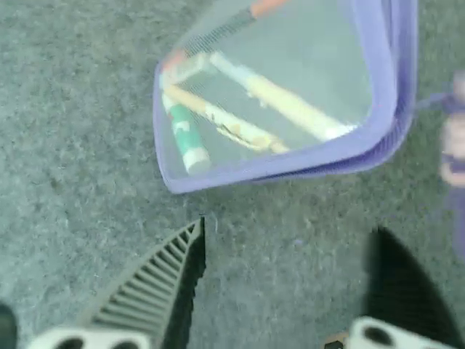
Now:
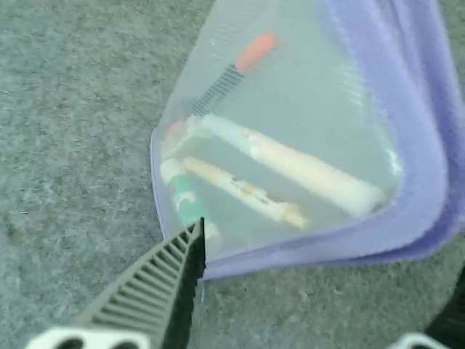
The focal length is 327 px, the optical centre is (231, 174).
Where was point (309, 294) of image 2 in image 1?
[312, 222]
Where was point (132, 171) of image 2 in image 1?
[146, 126]
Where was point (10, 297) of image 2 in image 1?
[63, 234]
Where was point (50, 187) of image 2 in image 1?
[80, 145]
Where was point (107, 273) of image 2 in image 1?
[136, 211]
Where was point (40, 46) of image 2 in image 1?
[51, 16]
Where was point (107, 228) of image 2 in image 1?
[131, 176]
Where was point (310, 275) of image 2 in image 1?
[314, 205]
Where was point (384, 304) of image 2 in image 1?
[386, 227]
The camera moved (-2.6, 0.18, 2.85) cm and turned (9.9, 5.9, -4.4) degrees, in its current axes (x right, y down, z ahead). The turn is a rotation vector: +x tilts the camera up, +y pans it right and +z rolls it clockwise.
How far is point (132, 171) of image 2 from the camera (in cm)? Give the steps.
Match in image 1: (146, 126)
Lens distortion: small
Without the rotation = (146, 126) rotated by (-9.9, -5.9, 4.4) degrees = (112, 174)
Shift in x = 112 - 132 = -20 px
Pixels from centre = 112 - 231 = -119 px
Depth = (focal length * move right - pixels from centre * move ahead) / shift = (327 * (-2.6) - (-119) * 2.85) / (-20) = (-850.2 - (-339.15)) / (-20) = -511.05 / (-20) = 25.6 cm
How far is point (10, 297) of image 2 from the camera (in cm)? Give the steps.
Match in image 1: (63, 234)
Lens distortion: small
Without the rotation = (63, 234) rotated by (-9.9, -5.9, 4.4) degrees = (1, 285)
Shift in y = 285 - 297 = -12 px
Pixels from centre = 285 - 174 = 111 px
Depth = (focal length * move down - pixels from centre * move ahead) / shift = (327 * 0.18 - 111 * 2.85) / (-12) = (58.86 - 316.35) / (-12) = -257.49 / (-12) = 21.5 cm
